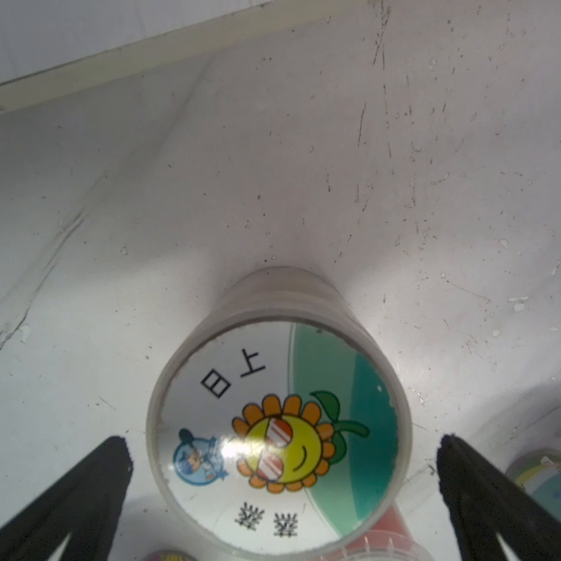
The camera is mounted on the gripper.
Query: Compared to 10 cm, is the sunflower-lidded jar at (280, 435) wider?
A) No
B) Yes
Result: A) No
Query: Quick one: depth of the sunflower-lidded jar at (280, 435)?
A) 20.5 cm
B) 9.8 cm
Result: B) 9.8 cm
